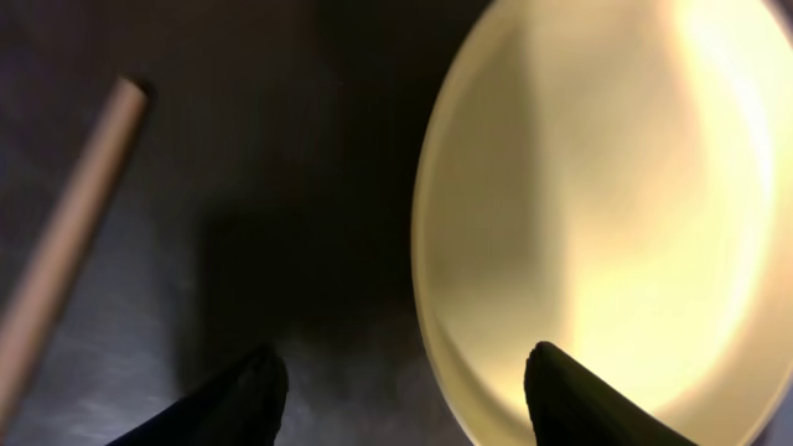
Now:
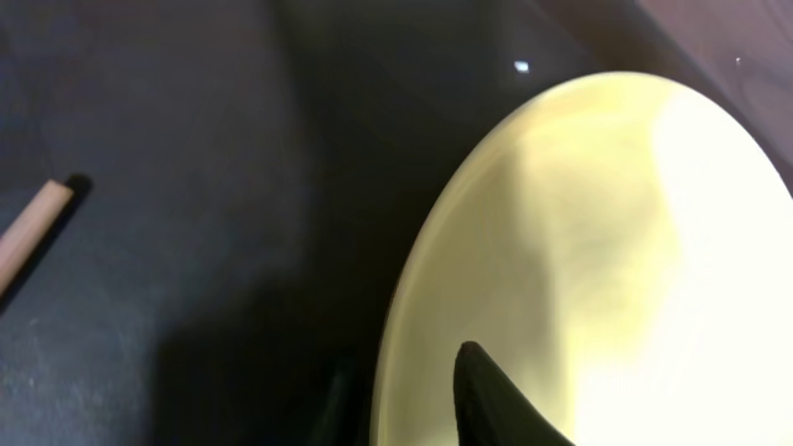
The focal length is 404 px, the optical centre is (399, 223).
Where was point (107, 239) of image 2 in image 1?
[179, 134]
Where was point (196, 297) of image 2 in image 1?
[255, 177]
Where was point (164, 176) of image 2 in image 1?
[213, 78]
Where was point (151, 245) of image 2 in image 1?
[214, 137]
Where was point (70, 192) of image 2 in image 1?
[143, 95]
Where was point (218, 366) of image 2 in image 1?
[280, 230]
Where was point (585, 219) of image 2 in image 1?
[587, 93]
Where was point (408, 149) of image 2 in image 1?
[415, 37]
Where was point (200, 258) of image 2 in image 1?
[253, 145]
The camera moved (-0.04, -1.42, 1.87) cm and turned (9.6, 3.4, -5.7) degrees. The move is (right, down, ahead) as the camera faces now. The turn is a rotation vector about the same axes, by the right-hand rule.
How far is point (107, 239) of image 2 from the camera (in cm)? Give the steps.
Same point in image 1: (179, 134)
Lens distortion: small
Corrected for the turn = (179, 134) rotated by (-9.6, -3.4, 5.7) degrees = (160, 179)
Shift in y = 179 - 239 = -60 px
Pixels from centre = 179 - 223 = -44 px
Depth = (focal length * move down - pixels from centre * move ahead) / shift = (404 * (-1.42) - (-44) * 1.87) / (-60) = (-573.68 - (-82.28)) / (-60) = -491.4 / (-60) = 8.2 cm
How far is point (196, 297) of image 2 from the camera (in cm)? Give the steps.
Same point in image 1: (255, 177)
Lens distortion: small
Corrected for the turn = (255, 177) rotated by (-9.6, -3.4, 5.7) degrees = (231, 229)
Shift in y = 229 - 297 = -68 px
Pixels from centre = 229 - 223 = 6 px
Depth = (focal length * move down - pixels from centre * move ahead) / shift = (404 * (-1.42) - 6 * 1.87) / (-68) = (-573.68 - 11.22) / (-68) = -584.9 / (-68) = 8.6 cm
